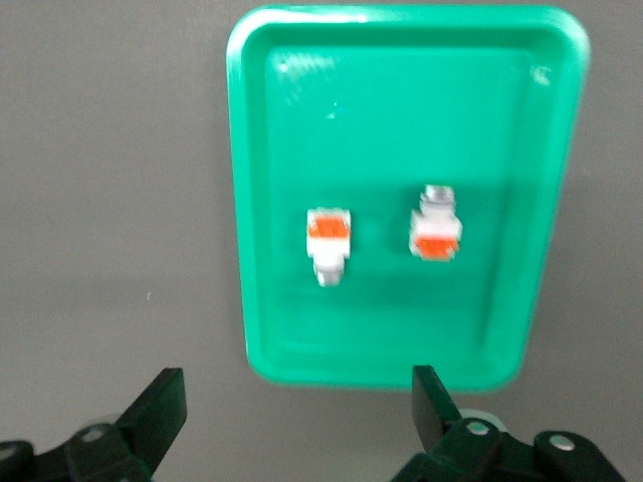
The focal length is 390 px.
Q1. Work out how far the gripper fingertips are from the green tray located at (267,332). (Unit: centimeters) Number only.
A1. 22.8

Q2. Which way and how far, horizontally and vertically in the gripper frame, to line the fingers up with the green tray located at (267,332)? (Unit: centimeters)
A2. 4.6 left, 4.4 down

